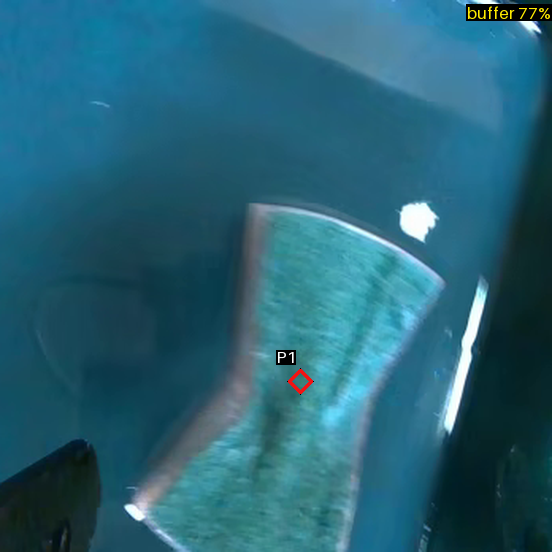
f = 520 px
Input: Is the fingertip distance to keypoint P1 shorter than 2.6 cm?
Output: no
